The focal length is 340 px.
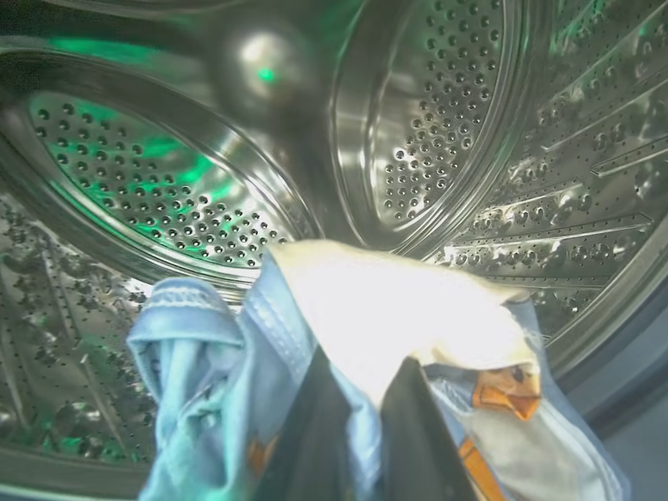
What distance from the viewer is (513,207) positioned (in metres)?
0.321

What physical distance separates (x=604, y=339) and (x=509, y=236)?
7.85 inches

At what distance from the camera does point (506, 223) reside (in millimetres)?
326

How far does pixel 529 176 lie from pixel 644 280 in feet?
0.702

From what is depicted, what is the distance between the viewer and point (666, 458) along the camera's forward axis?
9.8 centimetres

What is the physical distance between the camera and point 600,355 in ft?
0.437

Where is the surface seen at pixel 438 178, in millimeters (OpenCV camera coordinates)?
(117, -81, 372)

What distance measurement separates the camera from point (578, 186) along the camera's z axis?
26.0 centimetres

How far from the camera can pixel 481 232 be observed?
35.1 centimetres

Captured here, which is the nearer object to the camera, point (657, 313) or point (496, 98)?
point (657, 313)

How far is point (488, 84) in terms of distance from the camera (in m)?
0.321

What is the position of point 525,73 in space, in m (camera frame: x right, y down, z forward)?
(0.185, -0.173, 0.304)

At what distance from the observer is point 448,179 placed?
1.217 ft

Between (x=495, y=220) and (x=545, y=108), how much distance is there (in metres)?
0.116

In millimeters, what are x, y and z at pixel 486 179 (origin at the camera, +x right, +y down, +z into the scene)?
(165, -78, 355)

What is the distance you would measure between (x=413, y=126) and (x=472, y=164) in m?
0.078

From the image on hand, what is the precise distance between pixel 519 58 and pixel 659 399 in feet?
1.036

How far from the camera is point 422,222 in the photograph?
39.7 cm

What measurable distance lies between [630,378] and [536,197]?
0.221m
